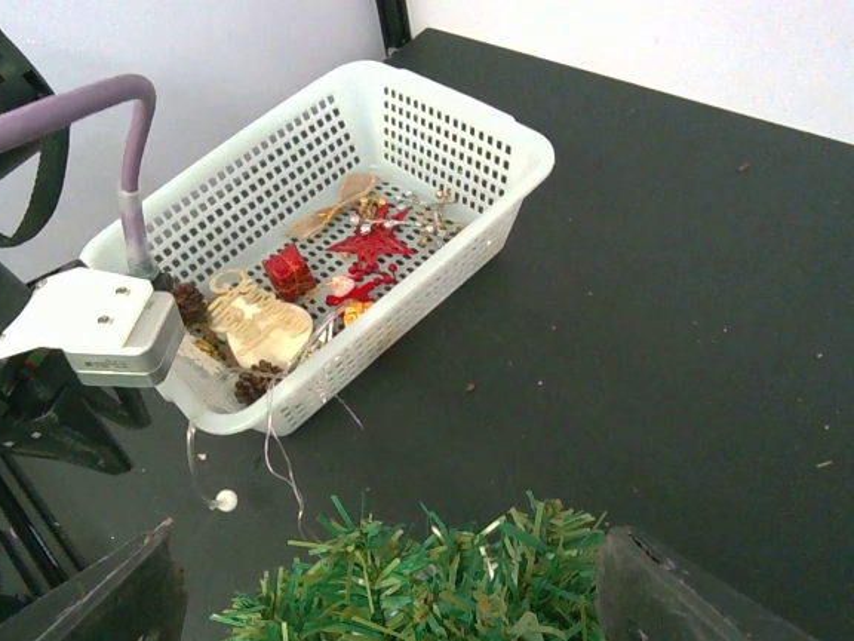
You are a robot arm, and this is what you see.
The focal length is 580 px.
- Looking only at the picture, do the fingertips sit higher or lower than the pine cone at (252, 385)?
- lower
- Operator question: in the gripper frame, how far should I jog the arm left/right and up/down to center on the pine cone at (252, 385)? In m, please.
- 0.110 meters to the left, 0.159 meters down
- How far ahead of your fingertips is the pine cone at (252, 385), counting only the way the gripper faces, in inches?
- 13.8 inches
